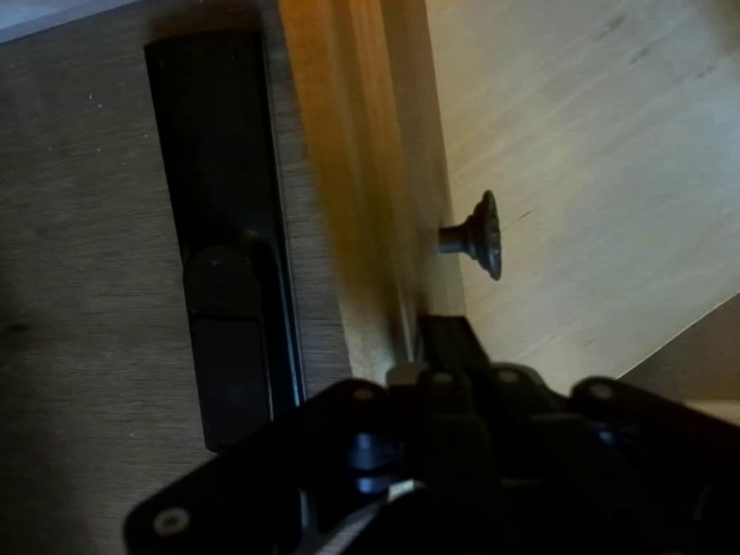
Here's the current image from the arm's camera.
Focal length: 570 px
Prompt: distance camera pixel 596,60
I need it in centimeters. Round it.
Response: Maybe 40 centimeters.

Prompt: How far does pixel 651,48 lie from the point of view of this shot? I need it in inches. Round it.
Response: Its depth is about 15 inches.

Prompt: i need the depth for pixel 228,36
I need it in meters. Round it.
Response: Somewhere near 0.21 meters.

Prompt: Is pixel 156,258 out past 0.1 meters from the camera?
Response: yep

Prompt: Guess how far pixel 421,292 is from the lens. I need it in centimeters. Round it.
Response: Somewhere near 17 centimeters.

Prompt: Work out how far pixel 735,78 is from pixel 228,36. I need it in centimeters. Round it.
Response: They're about 33 centimeters apart.

